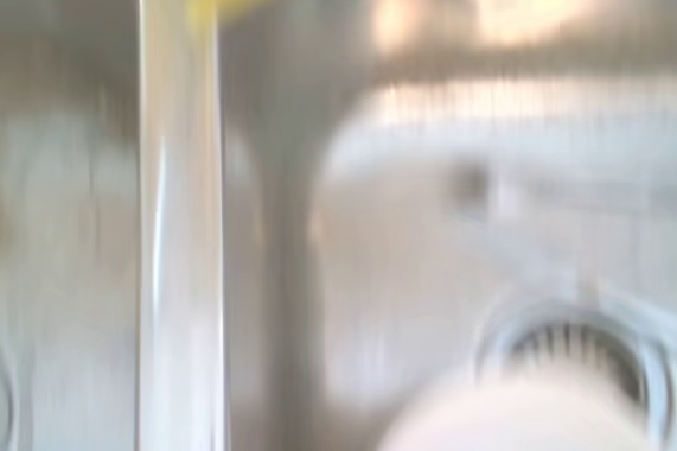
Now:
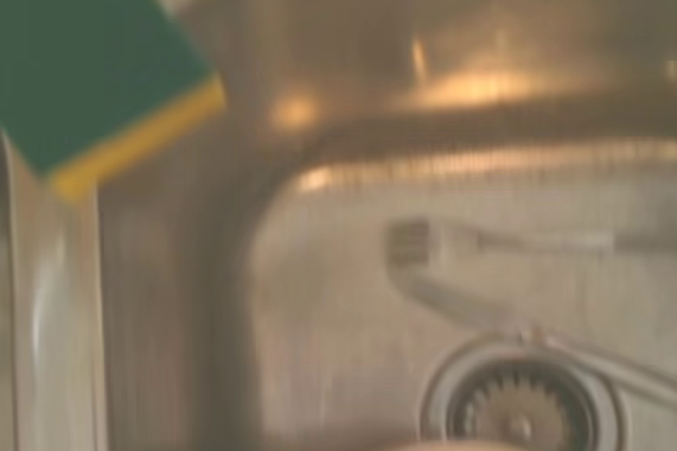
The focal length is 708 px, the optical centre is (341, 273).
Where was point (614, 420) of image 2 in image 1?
[668, 391]
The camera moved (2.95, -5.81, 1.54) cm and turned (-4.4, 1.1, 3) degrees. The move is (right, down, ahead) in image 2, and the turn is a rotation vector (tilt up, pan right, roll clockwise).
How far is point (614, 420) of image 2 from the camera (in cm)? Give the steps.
In image 1: (668, 391)
Lens distortion: small
Without the rotation = (668, 391) rotated by (4.4, -1.1, -3) degrees = (653, 318)
Disparity in y = 318 - 420 = -102 px
Pixels from centre = 318 - 273 = 45 px
Depth = (focal length × move down - pixels from centre × move ahead) / disparity = (708 × (-5.81) - 45 × 1.54) / (-102) = (-4113.48 - 69.3) / (-102) = -4182.78 / (-102) = 41.0 cm
